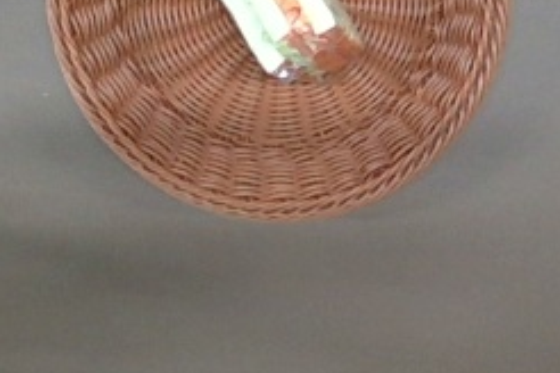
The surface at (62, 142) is 0.0 inches above the table.
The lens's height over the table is 24.5 inches.
